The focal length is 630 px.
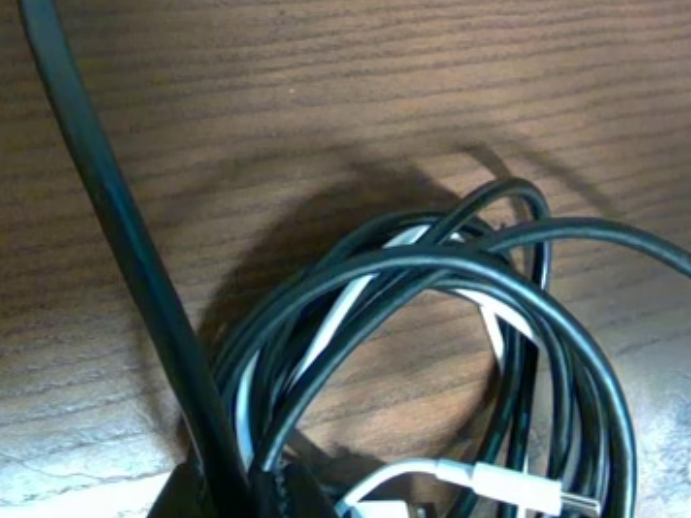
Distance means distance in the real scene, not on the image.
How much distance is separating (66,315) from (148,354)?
1.9 centimetres

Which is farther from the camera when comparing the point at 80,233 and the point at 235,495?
the point at 80,233

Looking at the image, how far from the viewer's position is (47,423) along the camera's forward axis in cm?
12.2

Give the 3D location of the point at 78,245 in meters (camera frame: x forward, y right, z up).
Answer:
(0.124, -0.055, 0.003)

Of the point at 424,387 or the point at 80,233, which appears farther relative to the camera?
the point at 424,387

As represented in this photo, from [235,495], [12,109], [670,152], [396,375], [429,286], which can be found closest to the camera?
[235,495]

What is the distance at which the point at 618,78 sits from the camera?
198mm

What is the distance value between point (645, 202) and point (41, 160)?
0.173m

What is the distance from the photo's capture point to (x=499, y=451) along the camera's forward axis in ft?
0.557

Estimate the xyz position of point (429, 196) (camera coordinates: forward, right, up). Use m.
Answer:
(0.167, 0.021, 0.016)

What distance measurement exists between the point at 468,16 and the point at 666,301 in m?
0.110

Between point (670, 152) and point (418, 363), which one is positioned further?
point (670, 152)

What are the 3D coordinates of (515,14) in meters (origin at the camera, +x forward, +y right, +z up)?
(0.178, 0.044, 0.064)

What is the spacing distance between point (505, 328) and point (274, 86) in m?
0.085

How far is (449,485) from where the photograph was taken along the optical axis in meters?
0.167

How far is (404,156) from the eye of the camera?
0.162 meters

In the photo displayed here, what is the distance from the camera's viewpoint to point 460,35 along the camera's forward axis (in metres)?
0.169

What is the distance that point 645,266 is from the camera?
8.17 inches

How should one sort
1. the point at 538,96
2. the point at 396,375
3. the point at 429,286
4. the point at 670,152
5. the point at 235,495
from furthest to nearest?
the point at 670,152, the point at 538,96, the point at 396,375, the point at 429,286, the point at 235,495

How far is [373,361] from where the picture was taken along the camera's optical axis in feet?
0.521

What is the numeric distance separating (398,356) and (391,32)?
0.262 feet

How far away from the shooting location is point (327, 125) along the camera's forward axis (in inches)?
5.96
